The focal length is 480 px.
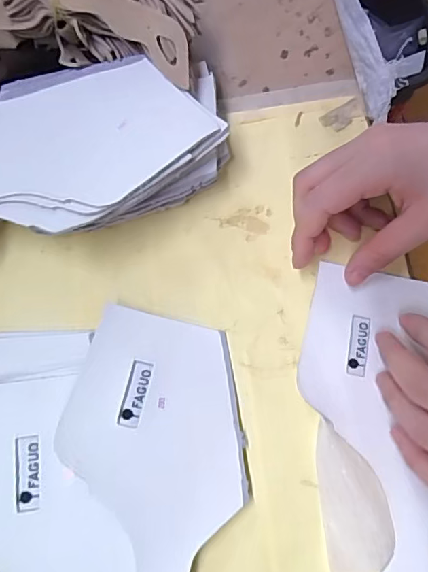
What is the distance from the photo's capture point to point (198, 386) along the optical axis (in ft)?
0.908

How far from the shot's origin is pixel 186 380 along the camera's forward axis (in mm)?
277

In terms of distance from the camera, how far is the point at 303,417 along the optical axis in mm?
273

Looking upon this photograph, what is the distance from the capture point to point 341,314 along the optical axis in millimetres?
282

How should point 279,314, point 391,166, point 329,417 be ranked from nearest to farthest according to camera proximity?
point 391,166 < point 329,417 < point 279,314

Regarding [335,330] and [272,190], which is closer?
[335,330]

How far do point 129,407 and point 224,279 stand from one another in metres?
0.091

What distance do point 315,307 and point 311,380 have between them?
0.043 meters

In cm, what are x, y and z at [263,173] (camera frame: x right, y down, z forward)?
(3.6, -7.6, 31.5)

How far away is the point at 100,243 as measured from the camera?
1.026ft

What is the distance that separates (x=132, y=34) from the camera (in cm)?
28.2

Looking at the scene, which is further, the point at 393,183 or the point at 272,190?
the point at 272,190

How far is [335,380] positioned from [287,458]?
0.164 ft

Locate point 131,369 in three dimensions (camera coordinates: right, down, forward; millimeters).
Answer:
(-43, 45, 275)

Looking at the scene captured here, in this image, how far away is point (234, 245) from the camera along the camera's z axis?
0.999ft

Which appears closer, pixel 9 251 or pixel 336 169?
pixel 336 169

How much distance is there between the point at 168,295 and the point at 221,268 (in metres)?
0.036

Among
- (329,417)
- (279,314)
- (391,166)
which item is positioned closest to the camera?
(391,166)

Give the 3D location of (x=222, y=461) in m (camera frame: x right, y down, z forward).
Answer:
(0.007, 0.092, 0.261)

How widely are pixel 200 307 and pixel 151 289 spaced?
0.105ft

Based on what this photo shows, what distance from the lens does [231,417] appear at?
0.271 m

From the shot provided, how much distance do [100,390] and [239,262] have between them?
109mm

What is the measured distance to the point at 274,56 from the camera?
34.1cm
